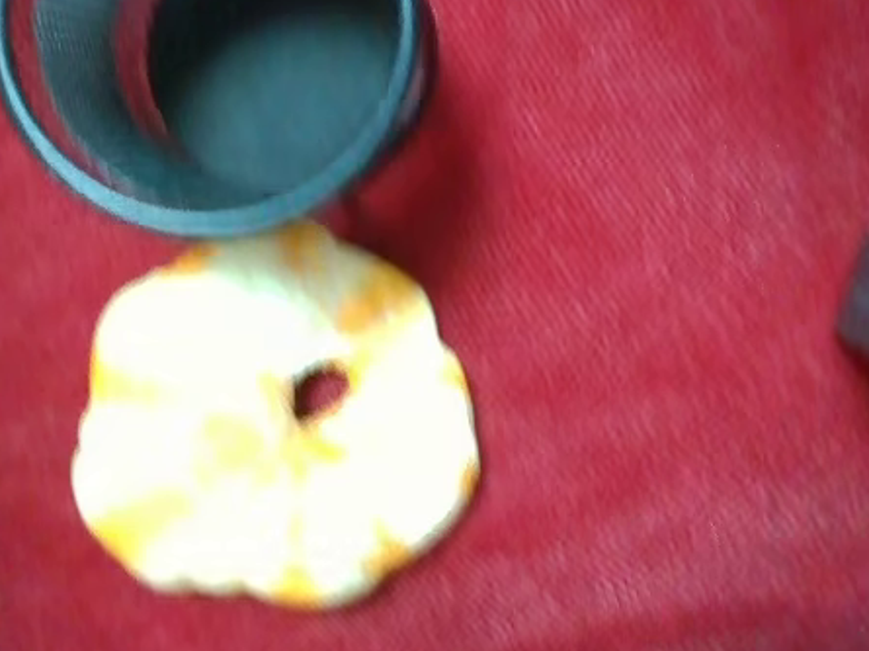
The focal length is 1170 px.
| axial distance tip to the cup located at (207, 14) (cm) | 21.3 |
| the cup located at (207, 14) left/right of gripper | left |
